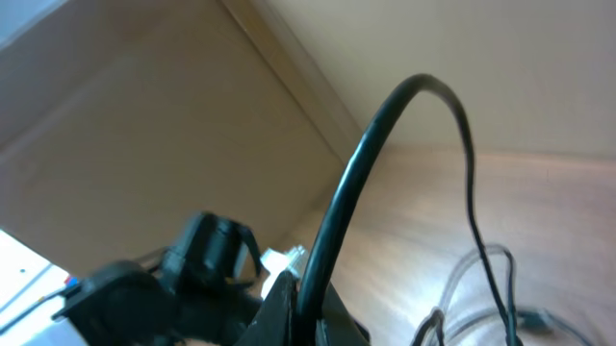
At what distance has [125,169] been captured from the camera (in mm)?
716

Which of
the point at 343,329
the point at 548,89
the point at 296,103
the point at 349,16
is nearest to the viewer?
the point at 343,329

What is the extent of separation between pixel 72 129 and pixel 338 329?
0.80 meters

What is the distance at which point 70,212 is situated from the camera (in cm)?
68.8

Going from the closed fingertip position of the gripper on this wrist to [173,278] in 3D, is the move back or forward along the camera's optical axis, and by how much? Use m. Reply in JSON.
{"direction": "forward", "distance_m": 0.193}

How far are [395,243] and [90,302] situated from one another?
1.703 feet

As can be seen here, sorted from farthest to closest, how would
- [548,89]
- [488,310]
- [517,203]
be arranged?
[517,203]
[548,89]
[488,310]

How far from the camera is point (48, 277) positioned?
188.0cm

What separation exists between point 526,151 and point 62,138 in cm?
93.5

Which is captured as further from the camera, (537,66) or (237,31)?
(237,31)

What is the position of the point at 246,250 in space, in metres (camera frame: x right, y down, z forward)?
(-0.064, 0.087, 0.346)

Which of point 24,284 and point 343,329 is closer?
point 343,329

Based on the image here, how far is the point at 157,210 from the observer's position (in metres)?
0.76

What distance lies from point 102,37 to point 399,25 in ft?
2.00

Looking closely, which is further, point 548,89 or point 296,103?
point 296,103

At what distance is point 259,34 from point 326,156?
1.240ft

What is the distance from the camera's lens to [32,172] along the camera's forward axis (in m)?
0.65

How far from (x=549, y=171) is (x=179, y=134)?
75.5 centimetres

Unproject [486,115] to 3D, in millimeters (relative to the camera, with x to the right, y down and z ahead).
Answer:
(341, -106, 582)

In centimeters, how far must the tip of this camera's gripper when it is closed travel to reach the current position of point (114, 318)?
23.2

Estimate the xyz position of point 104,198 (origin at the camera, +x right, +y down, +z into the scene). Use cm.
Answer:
(-45.9, 6.0, 70.9)

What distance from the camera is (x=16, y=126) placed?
0.63 metres

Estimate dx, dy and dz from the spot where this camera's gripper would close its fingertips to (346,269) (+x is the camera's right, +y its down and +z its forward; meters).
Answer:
(0.087, 0.171, 0.563)

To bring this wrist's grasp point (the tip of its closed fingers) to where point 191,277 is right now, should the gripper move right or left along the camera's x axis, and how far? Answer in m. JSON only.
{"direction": "left", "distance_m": 0.110}

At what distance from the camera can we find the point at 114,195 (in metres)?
0.71

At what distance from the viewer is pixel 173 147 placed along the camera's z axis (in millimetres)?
749

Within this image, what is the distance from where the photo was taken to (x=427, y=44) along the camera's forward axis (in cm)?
55.1
